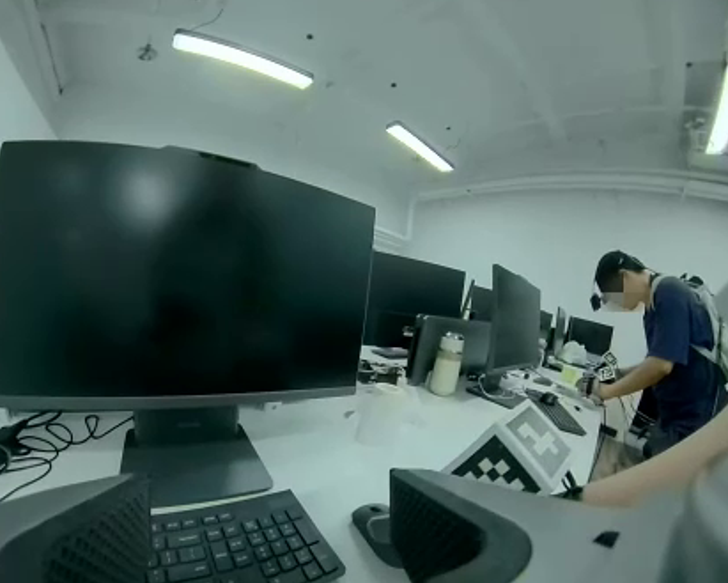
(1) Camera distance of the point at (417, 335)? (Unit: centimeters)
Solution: 95.1 centimeters.
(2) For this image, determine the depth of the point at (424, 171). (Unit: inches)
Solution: 184.2 inches.
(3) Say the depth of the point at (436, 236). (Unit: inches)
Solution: 189.4 inches.
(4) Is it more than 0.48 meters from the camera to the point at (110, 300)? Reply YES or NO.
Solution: NO.
